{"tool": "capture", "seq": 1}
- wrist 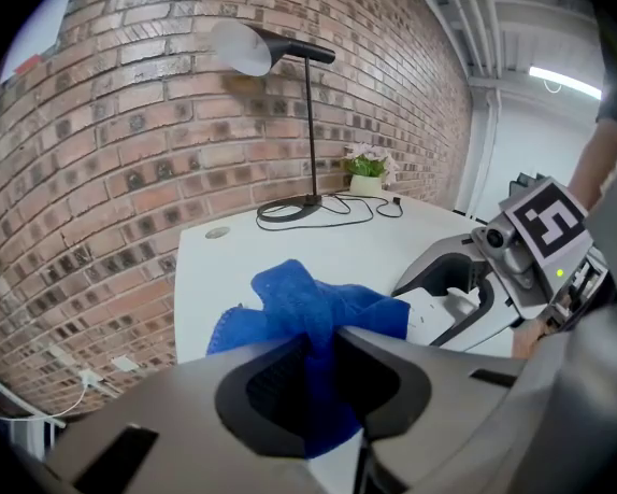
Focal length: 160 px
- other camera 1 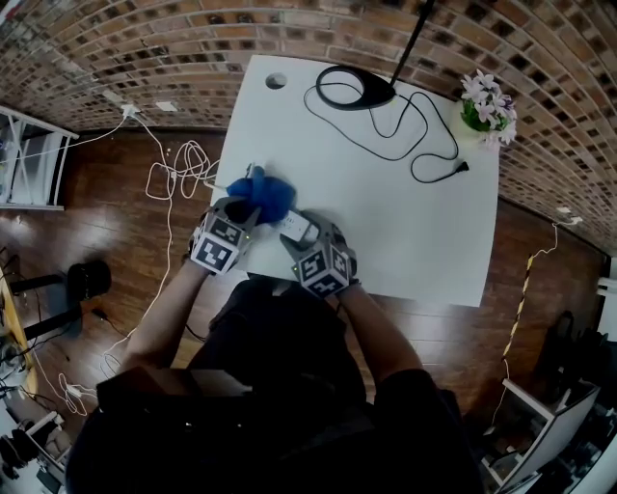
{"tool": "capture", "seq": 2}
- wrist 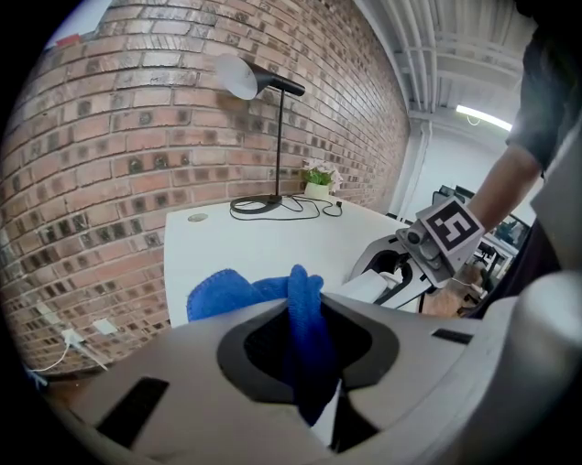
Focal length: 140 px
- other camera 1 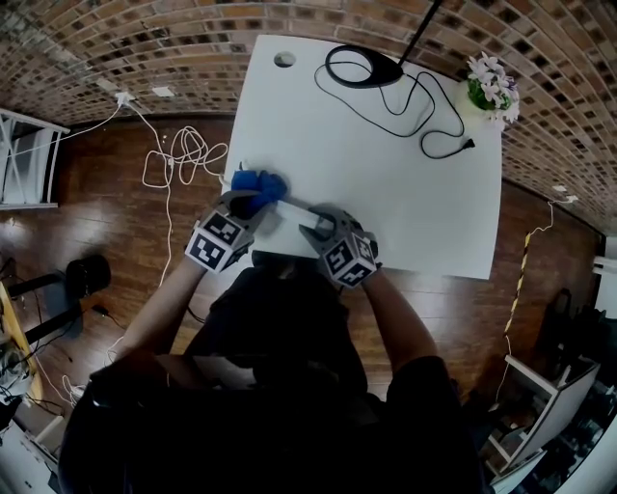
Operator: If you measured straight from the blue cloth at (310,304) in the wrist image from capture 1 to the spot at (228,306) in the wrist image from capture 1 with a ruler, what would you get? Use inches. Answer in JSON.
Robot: {"answer_in": 5.2}
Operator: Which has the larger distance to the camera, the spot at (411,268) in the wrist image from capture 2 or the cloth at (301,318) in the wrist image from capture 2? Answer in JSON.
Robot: {"answer": "spot at (411,268) in the wrist image from capture 2"}
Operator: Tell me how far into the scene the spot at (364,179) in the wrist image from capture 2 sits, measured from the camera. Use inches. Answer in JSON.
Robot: {"answer_in": 48.4}
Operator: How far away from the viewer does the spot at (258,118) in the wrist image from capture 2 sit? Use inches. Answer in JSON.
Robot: {"answer_in": 16.2}
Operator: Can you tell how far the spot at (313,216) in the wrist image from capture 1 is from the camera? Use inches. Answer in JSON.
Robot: {"answer_in": 16.5}
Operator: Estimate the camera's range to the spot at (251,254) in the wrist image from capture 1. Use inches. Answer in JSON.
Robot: {"answer_in": 10.9}
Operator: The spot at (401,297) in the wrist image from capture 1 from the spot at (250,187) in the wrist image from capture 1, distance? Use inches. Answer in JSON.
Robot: {"answer_in": 17.8}
